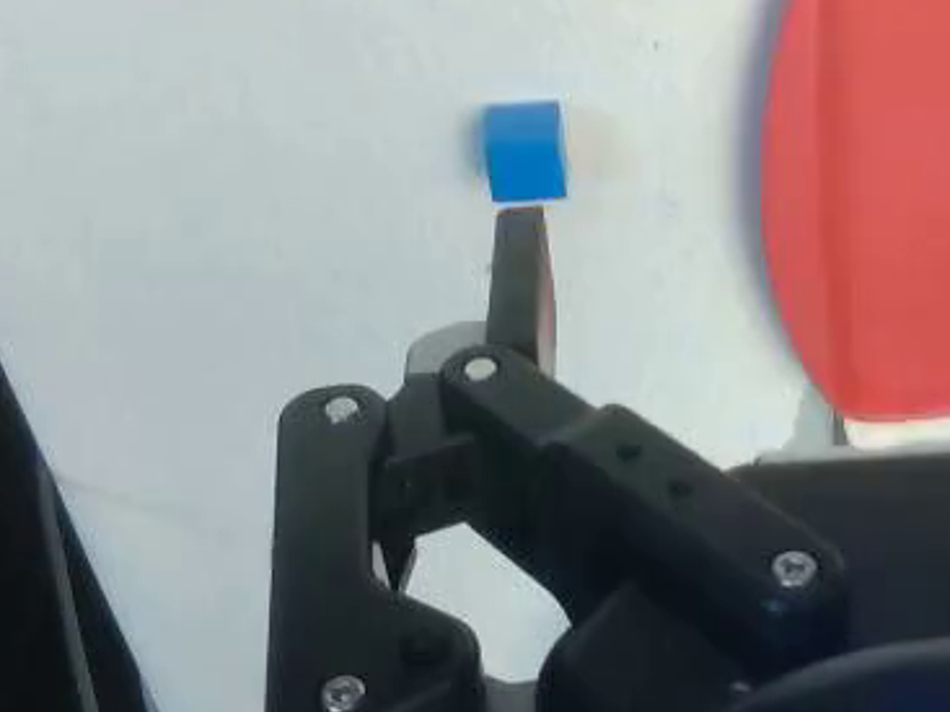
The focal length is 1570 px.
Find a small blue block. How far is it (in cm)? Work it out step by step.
Position in the image: (524, 130)
Opposite edges: (486, 155), (563, 148)
Size in pixels = sqrt((563 - 486)^2 + (155 - 148)^2) = 77 px
Real size: about 3.0 cm
Distance from the camera = focal length * real size / size in pixels = 1570 * 3.0 / 77 = 61.2 cm
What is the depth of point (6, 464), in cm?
143.7
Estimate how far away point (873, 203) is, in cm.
64.7
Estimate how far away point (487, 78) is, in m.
0.608
